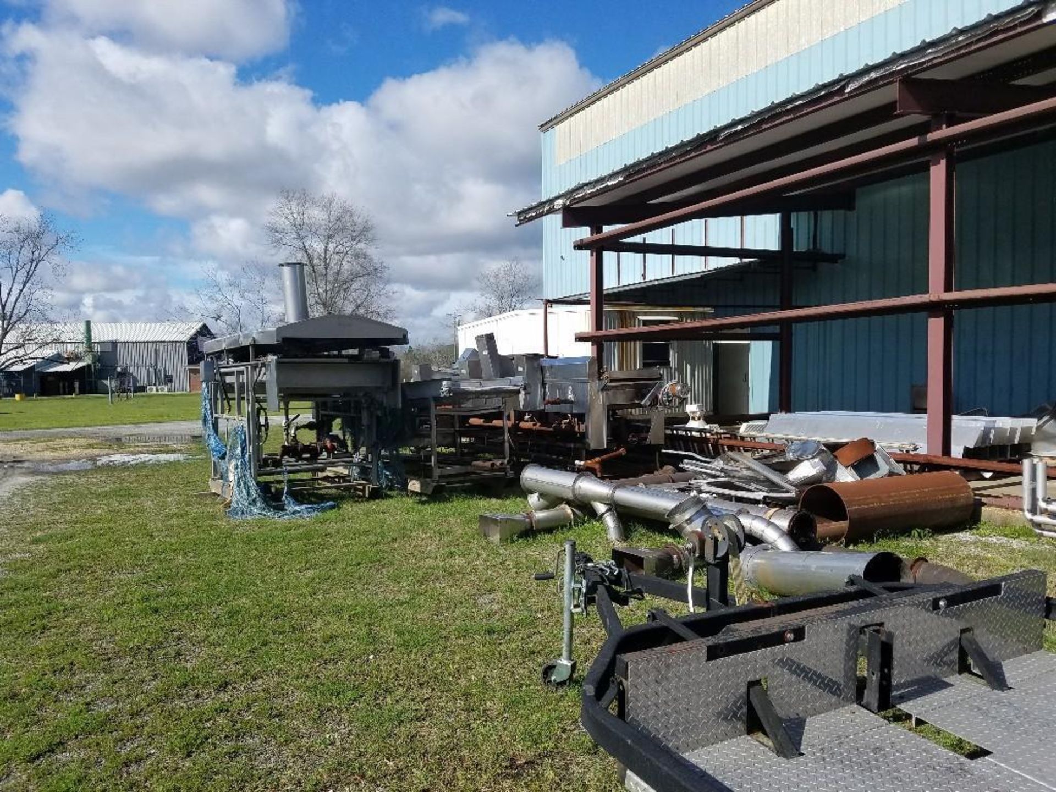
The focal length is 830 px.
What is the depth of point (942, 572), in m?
3.678
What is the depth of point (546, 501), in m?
8.148
